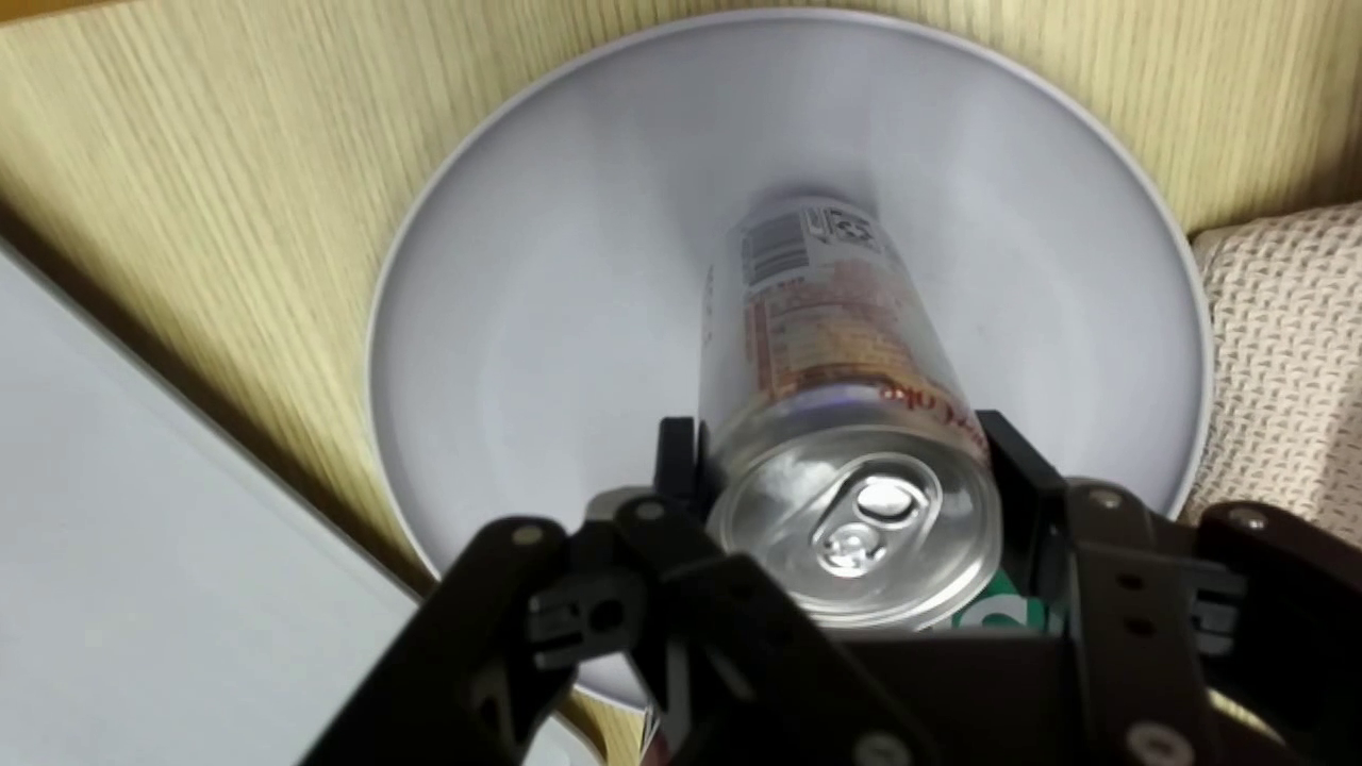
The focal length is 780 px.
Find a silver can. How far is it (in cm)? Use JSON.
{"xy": [841, 388], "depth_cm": 13.4}
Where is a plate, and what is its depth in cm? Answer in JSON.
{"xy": [553, 318], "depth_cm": 25.1}
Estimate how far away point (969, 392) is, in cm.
25.0
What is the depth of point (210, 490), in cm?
29.6
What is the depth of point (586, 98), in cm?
21.7
